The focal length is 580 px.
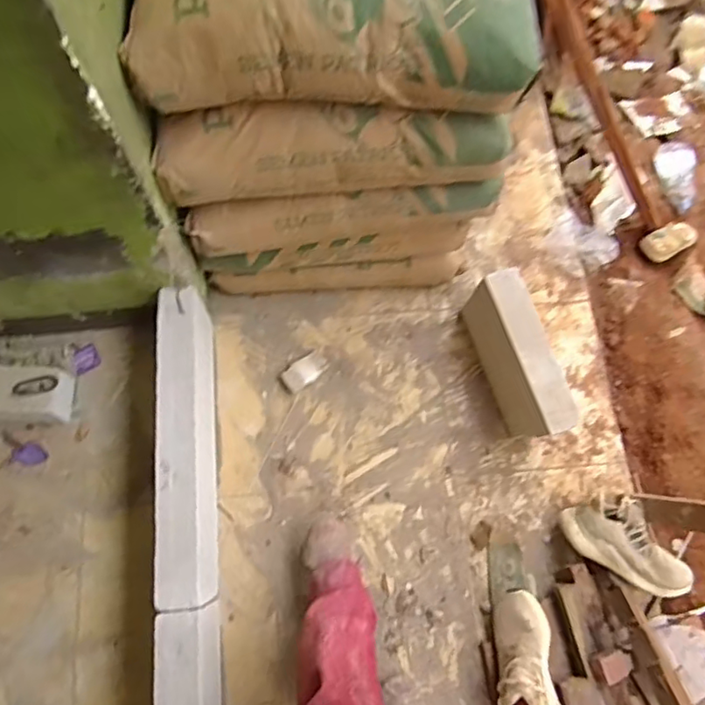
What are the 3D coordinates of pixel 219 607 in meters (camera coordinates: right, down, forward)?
(-0.272, 0.523, 1.181)

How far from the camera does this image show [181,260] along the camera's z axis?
111.6 cm

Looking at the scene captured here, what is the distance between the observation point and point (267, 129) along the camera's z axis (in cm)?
89.1

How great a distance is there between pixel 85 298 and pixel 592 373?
1.16 m

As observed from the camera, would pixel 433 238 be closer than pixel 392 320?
Yes

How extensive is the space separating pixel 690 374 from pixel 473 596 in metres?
0.77

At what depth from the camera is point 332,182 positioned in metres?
1.00

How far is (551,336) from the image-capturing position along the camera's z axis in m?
1.46

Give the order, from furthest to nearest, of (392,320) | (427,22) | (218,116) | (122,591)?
(392,320)
(122,591)
(218,116)
(427,22)

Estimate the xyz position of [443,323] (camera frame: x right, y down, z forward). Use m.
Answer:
(0.225, -0.073, 1.432)

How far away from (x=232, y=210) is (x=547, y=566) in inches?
38.69

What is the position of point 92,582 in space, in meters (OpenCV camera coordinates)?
(-0.546, 0.482, 1.210)

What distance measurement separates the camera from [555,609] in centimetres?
119.2

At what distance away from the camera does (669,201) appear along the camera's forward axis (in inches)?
64.19

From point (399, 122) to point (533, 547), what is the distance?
916mm

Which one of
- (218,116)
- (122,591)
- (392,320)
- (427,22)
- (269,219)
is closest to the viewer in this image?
(427,22)

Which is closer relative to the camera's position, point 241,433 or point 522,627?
point 522,627

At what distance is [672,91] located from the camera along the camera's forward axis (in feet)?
6.01

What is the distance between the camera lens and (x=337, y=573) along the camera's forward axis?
111.2 centimetres

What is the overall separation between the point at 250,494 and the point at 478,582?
52.7 cm

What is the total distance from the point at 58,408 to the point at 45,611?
427mm

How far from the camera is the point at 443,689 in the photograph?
1170 millimetres

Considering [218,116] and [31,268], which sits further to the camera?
[31,268]
